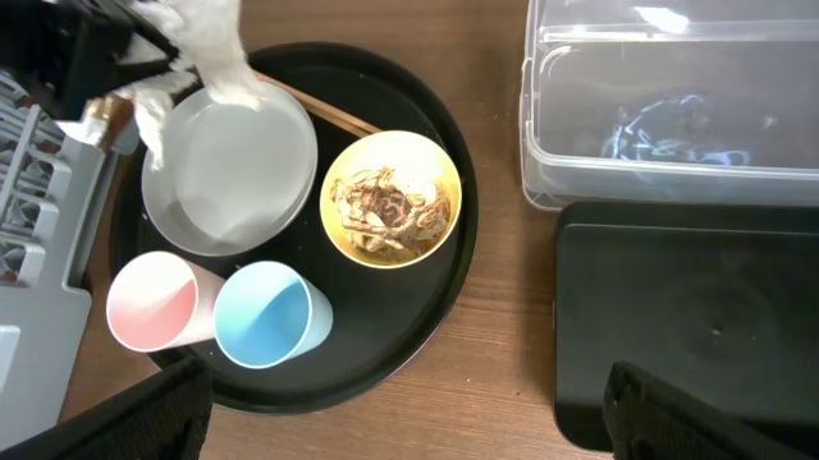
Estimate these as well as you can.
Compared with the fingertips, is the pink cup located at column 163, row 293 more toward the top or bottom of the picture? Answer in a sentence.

The pink cup located at column 163, row 293 is nearer the top of the picture than the fingertips.

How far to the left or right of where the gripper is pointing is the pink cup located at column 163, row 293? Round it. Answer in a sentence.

The left/right displacement of the pink cup located at column 163, row 293 relative to the tool tip is 21 cm to the left.

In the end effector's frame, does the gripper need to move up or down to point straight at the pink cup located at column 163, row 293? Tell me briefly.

Move down.

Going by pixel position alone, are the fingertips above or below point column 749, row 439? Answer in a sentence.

In the picture, the fingertips are above point column 749, row 439.

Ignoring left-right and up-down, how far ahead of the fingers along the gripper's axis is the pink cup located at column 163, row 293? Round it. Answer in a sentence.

The fingertips would come level with the pink cup located at column 163, row 293 after a forward move of 22 cm.

